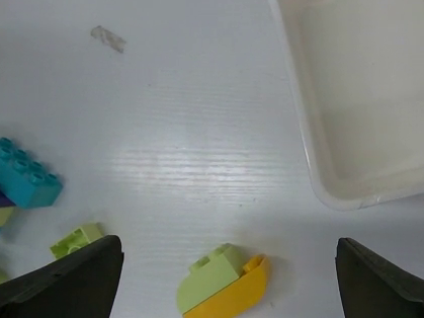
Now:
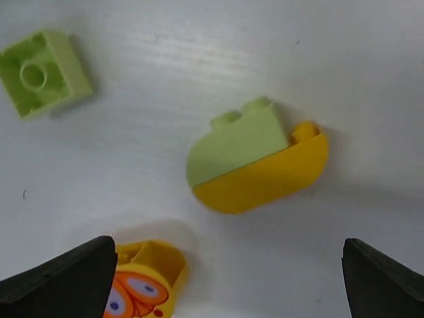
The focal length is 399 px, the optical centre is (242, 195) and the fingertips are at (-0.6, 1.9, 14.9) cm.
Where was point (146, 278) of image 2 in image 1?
out of view
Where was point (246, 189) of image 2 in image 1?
[218, 310]
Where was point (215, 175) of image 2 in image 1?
[196, 303]
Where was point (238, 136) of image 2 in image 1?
[207, 275]
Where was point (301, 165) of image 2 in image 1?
[250, 288]
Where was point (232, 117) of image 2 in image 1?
[203, 262]
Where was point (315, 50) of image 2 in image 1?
[254, 208]
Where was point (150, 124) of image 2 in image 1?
[153, 273]
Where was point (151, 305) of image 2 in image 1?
out of view
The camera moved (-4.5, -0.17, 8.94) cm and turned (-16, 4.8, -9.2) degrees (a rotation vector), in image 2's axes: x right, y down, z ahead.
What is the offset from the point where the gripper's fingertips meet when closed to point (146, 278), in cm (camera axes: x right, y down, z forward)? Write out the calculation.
Match in image 1: out of view, so can't triangulate
Depth by eye ≈ 19.4 cm
Right of the camera = (x - centre x) × depth / focal length = (146 - 242) × 19.4 / 399 = -4.7 cm
Down from the camera = (y - centre y) × depth / focal length = (278 - 195) × 19.4 / 399 = 4.0 cm
Offset = (right, down, depth) - fingertips = (-4.7, 4.0, 19.4) - (-0.6, 1.9, 14.9) = (-4.1, 2.1, 4.5) cm
Between the fingers? no
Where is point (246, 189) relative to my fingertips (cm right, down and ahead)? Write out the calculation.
Match in image 1: (218, 310)
Lens distortion: small
Corrected for the turn = (218, 310) rotated by (16, -4.8, 9.2) degrees = (177, 189)
Shift in x = 177 - 246 = -69 px
Pixels from centre = 177 - 242 = -65 px
Depth = (focal length × move right - pixels from centre × move ahead) / shift = (399 × (-4.5) - (-65) × 8.94) / (-69) = (-1795.5 - (-581.1)) / (-69) = -1214.4 / (-69) = 17.6 cm
Right of the camera = (x - centre x) × depth / focal length = (246 - 242) × 17.6 / 399 = 0.2 cm
Down from the camera = (y - centre y) × depth / focal length = (189 - 195) × 17.6 / 399 = -0.3 cm
Offset = (right, down, depth) - fingertips = (0.2, -0.3, 17.6) - (-0.6, 1.9, 14.9) = (0.8, -2.2, 2.7) cm
Between the fingers? no
